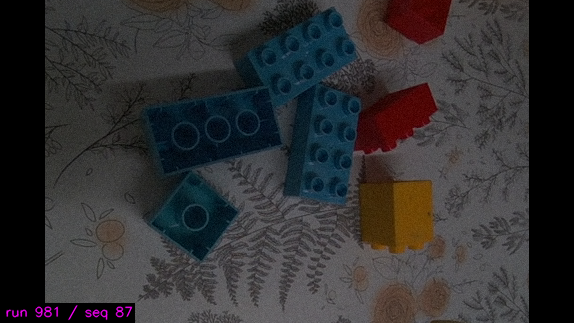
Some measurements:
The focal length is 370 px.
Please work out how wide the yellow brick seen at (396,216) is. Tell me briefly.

About 4.4 centimetres, judging by the image.

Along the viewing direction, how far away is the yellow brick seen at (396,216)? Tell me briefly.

Approximately 21.5 centimetres.

